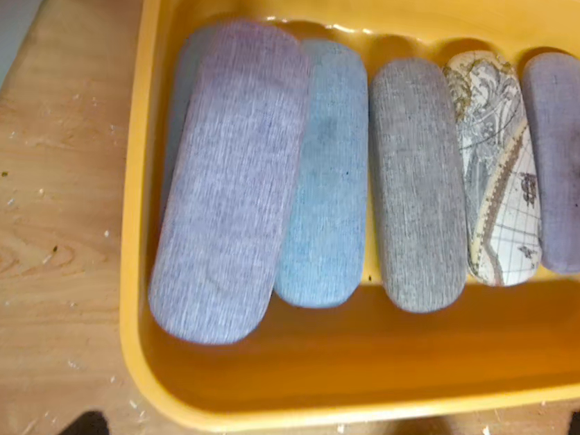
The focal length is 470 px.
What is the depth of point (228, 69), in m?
0.245
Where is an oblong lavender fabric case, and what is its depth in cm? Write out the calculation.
Position in the image: (237, 164)
Edge pixels: (198, 343), (268, 27)
Size in pixels = √((268 − 198)² + (343 − 27)²) = 324 px
Real size ≈ 15.9 cm
Depth = focal length × real size ÷ size in pixels = 470 × 15.9 ÷ 324 = 23.1 cm
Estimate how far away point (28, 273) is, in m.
0.265
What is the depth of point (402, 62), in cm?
31.7
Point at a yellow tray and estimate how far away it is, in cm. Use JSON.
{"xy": [556, 337], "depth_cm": 34.8}
